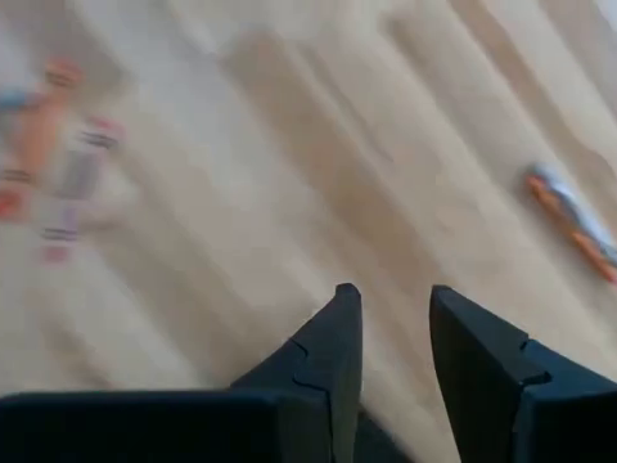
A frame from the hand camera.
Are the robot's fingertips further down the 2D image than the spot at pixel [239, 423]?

Nope.

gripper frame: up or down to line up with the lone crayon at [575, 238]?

Down.

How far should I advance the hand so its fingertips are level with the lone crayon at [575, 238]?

Approx. 6.1 in.

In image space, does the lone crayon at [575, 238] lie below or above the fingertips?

Above.

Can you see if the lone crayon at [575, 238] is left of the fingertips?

Nope.

